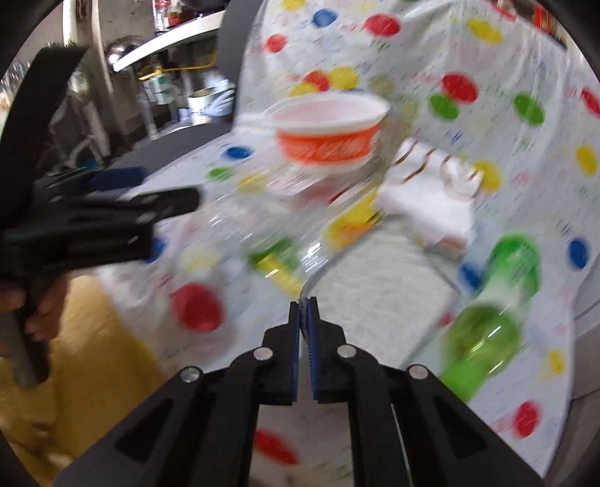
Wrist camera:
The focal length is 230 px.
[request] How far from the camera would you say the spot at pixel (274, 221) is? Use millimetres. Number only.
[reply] 223
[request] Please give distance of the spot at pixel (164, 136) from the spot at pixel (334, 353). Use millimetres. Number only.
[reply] 517
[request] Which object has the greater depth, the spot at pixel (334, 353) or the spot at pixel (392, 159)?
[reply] spot at pixel (392, 159)
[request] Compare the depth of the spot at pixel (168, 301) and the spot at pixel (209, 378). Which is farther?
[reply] spot at pixel (168, 301)
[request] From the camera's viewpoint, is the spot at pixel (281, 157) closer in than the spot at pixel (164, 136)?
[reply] Yes.
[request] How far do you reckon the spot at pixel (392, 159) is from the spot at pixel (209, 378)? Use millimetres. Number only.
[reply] 324
